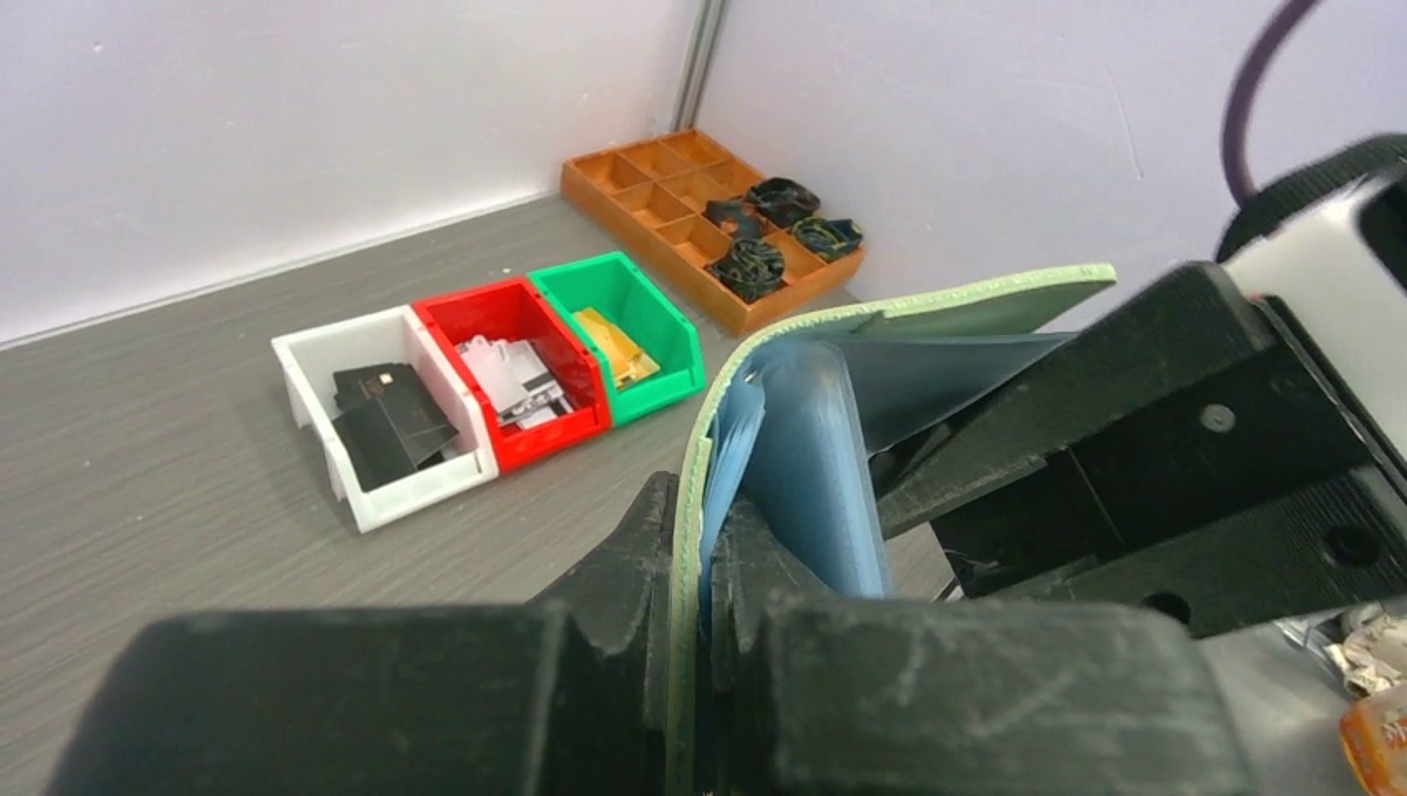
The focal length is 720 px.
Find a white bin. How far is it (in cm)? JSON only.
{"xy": [379, 339], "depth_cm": 66.0}
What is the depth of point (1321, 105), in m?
0.634
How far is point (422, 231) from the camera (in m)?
0.863
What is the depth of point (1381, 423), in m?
0.131
